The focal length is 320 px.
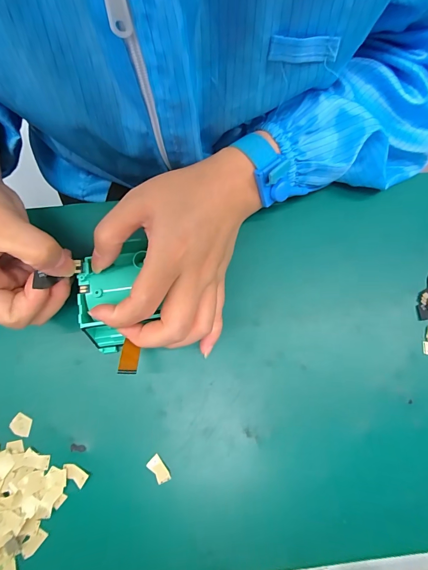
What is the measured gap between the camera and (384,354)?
0.259 meters

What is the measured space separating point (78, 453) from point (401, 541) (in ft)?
0.818

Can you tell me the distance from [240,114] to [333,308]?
6.62 inches

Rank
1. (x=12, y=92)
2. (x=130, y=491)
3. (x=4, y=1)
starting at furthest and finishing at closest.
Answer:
(x=130, y=491) > (x=12, y=92) > (x=4, y=1)

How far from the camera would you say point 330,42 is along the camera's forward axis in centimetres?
18.1

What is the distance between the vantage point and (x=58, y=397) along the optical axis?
0.831 ft

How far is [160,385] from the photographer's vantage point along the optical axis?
25.5 centimetres

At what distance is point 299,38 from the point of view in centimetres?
18.3

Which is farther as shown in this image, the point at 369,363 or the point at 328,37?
the point at 369,363

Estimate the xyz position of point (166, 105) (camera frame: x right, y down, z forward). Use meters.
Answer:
(-0.029, -0.112, 0.197)

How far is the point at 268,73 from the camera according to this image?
201 millimetres

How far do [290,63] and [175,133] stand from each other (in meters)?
0.083

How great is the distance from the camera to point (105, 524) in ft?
0.756

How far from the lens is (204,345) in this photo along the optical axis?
25.2 cm

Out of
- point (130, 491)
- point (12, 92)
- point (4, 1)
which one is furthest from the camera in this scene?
point (130, 491)

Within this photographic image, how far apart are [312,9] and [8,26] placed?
16.9cm

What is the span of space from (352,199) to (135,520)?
32.0 cm

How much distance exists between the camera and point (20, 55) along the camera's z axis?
0.626ft

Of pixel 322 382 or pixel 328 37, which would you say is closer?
pixel 328 37

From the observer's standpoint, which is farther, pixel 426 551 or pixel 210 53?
pixel 426 551

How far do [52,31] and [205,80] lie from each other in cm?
9.2

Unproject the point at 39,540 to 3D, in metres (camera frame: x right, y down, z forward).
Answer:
(-0.126, 0.185, 0.230)

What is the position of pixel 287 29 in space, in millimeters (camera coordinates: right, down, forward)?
(42, -146, 182)
